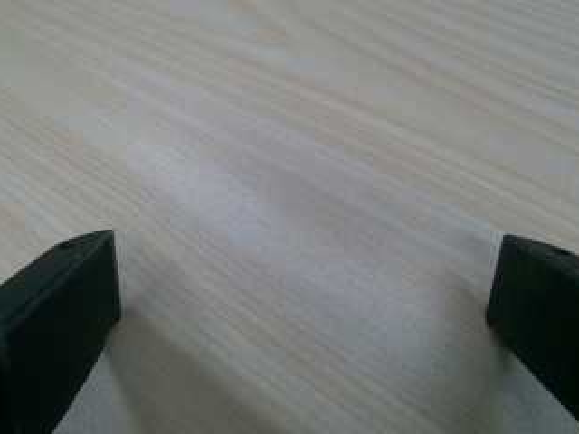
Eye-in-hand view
i need the depth for the surface at column 464, row 273
Use centimetres. Return JSON.
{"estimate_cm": 10.6}
How much farther into the scene does the surface at column 237, row 18 lie than the surface at column 498, row 243 (centimetres)? Return JSON.
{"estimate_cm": 3.9}
The surface at column 359, row 22 further away than the surface at column 218, row 167? Return JSON.
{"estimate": true}
distance camera the surface at column 158, row 80
Use centimetres. Return JSON.
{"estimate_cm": 13.2}
how far the surface at column 498, row 243 from the surface at column 359, row 22
Use centimetres. Return JSON.
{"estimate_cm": 9.6}
What's the distance to the surface at column 335, row 179 from the camera position (centimetres)? Return JSON.
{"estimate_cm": 11.8}
